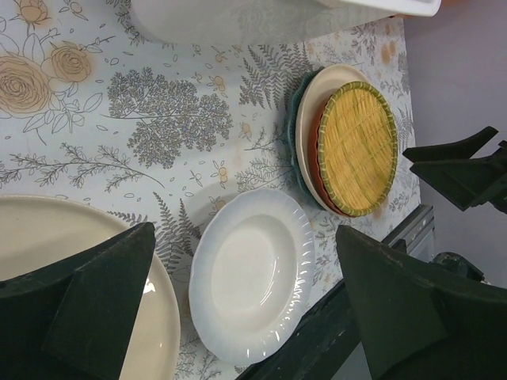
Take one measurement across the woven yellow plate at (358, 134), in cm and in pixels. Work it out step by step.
Actual size ≈ 17.5 cm
Edges: (358, 81), (358, 215)
Apparent size = 215 − 81 = 134 px
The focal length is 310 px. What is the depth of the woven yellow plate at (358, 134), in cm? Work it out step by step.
Distance from the camera = focal length × actual size / apparent size = 310 × 17.5 / 134 = 40.5 cm
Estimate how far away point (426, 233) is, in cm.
77.0
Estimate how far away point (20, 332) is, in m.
0.063
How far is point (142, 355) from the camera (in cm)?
22.2
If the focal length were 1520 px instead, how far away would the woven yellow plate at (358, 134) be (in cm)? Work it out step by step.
Distance from the camera = focal length × actual size / apparent size = 1520 × 17.5 / 134 = 198.5 cm
